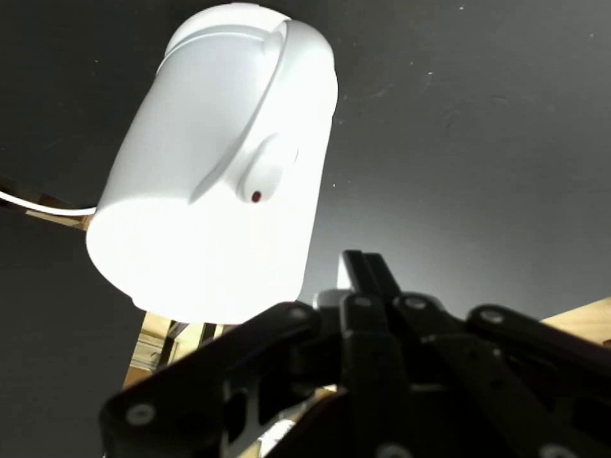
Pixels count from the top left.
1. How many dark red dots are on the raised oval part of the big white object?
One
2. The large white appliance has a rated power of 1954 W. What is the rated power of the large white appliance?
1954 W
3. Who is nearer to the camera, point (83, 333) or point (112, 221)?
point (112, 221)
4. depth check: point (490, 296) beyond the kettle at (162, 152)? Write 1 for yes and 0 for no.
1
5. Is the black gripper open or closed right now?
Closed
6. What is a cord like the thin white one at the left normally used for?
Carrying electricity
